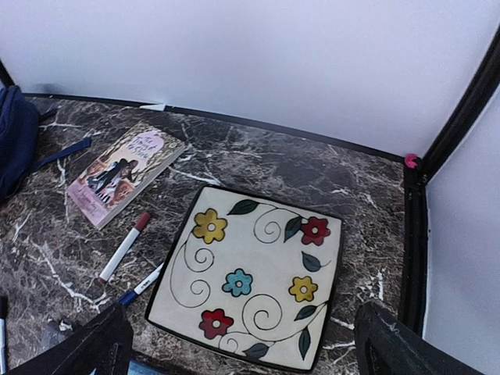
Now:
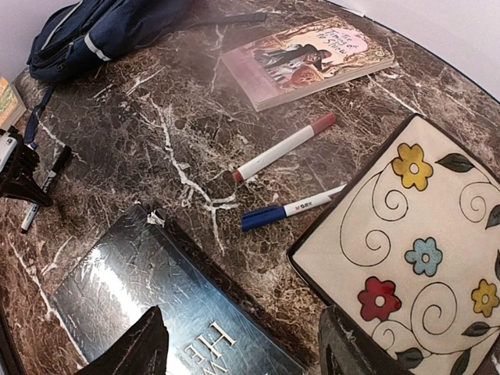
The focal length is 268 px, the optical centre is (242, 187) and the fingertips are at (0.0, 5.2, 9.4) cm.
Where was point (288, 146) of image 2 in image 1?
[125, 247]
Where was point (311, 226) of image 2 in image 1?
[152, 295]
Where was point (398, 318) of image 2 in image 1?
[234, 329]
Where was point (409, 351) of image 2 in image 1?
[254, 347]
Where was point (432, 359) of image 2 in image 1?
[277, 345]
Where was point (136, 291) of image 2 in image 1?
out of view
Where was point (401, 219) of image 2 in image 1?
[211, 266]
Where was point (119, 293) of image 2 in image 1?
out of view
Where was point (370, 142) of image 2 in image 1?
[178, 221]
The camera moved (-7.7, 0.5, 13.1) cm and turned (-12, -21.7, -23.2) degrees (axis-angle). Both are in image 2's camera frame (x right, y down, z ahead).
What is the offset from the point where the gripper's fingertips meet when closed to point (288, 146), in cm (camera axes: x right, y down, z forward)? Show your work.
In image 1: (125, 247)
Lens distortion: too large to triangulate
Depth ≈ 25.7 cm
Right of the camera = (x - centre x) × depth / focal length = (288 - 242) × 25.7 / 268 = 4.4 cm
Down from the camera = (y - centre y) × depth / focal length = (146 - 187) × 25.7 / 268 = -3.9 cm
Offset = (right, down, depth) - fingertips = (4.4, -3.9, 25.7) - (0.0, 5.2, 9.4) = (4.4, -9.1, 16.3) cm
Between the fingers? no
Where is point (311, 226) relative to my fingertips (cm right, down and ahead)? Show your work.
In image 1: (152, 295)
Lens distortion: too large to triangulate
Depth ≈ 21.0 cm
Right of the camera ≈ 5.5 cm
Down from the camera ≈ 3.2 cm
Offset = (right, down, depth) - fingertips = (5.5, 3.2, 21.0) - (0.0, 5.2, 9.4) = (5.5, -2.0, 11.6) cm
Between the fingers? no
